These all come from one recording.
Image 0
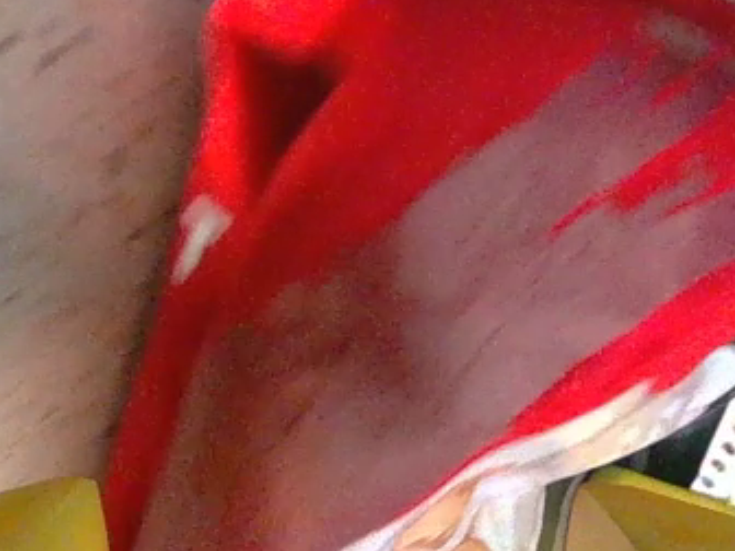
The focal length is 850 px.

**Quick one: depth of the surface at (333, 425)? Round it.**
10 cm

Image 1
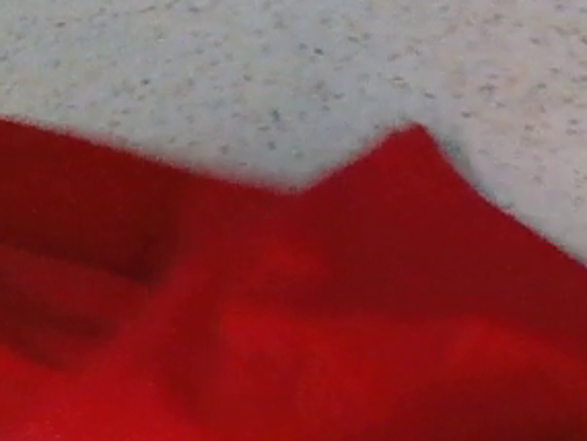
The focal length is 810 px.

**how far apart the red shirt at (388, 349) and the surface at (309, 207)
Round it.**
6 cm

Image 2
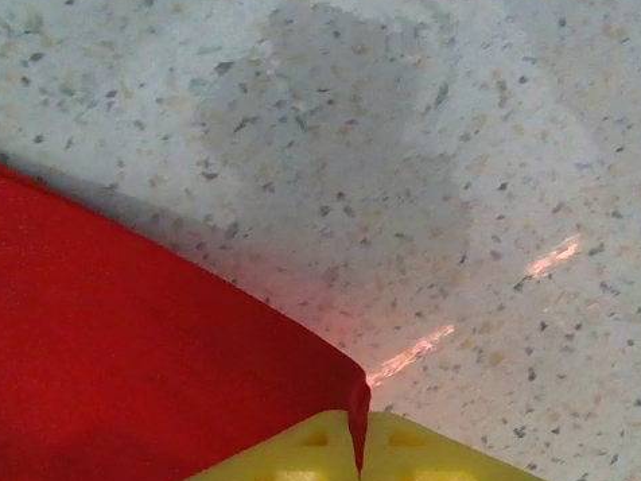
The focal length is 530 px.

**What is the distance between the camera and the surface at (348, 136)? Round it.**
11 cm

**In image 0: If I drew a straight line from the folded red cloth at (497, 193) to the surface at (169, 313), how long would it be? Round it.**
4 cm

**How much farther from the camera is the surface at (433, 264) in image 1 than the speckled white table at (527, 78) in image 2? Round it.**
15 cm

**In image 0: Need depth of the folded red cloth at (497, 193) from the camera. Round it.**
10 cm

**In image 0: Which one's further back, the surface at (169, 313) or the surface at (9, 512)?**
the surface at (169, 313)

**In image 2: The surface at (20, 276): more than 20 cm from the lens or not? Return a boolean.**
false

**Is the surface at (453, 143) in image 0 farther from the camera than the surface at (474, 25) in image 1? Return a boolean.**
false

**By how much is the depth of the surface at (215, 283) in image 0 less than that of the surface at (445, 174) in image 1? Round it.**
17 cm

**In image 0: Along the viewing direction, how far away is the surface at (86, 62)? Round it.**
9 cm

